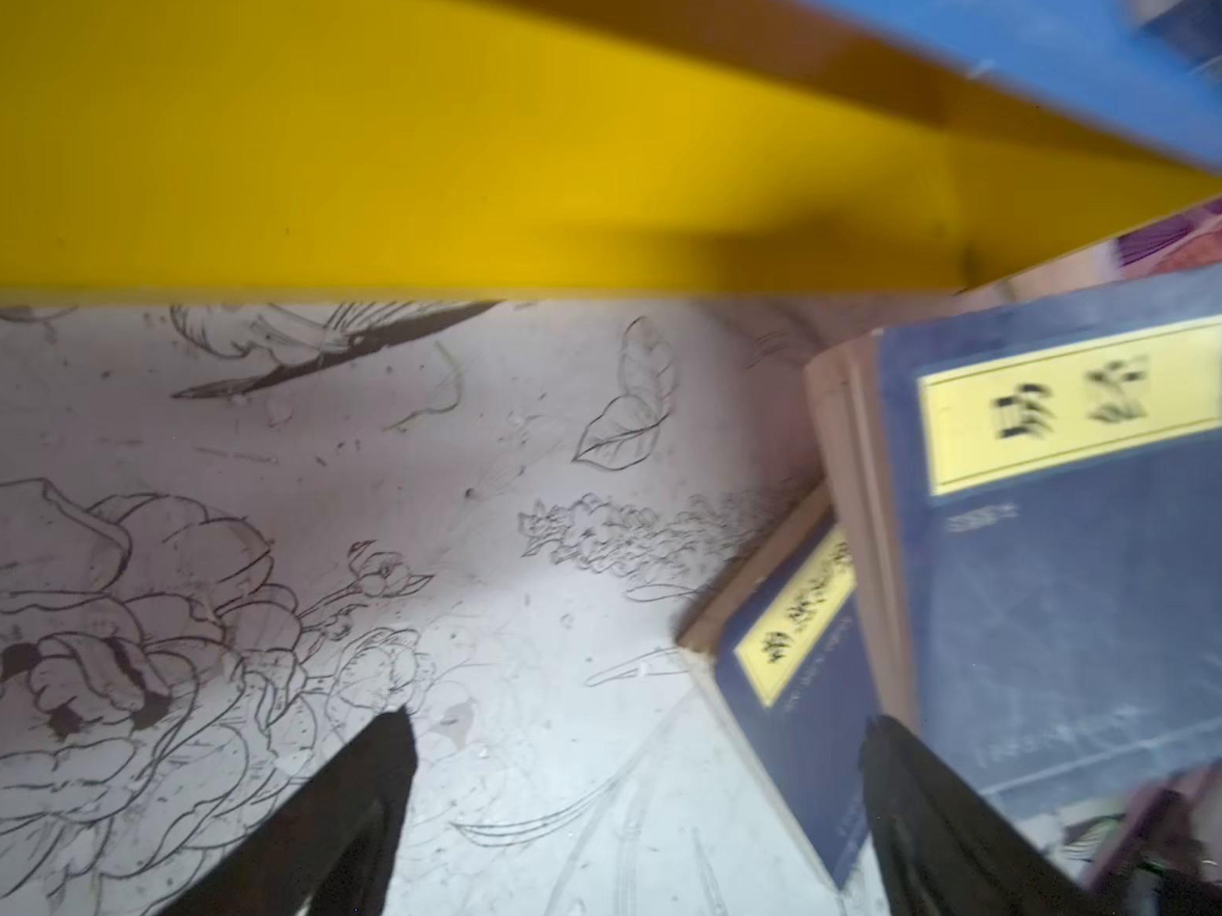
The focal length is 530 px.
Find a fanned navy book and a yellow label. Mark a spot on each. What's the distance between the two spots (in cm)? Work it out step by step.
Fanned navy book: at (1135, 573), depth ≈ 14.9 cm
Yellow label: at (1020, 414), depth ≈ 14.1 cm
Difference in the image plane ≈ 5.7 cm
Depth difference = 14.9 - 14.1 = 0.8 cm
Total distance = √(difference in the image plane² + depth difference²) = √(5.7² + 0.8²) = 5.8 cm
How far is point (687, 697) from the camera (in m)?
0.211
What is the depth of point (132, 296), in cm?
13.7
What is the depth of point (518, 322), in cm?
19.6
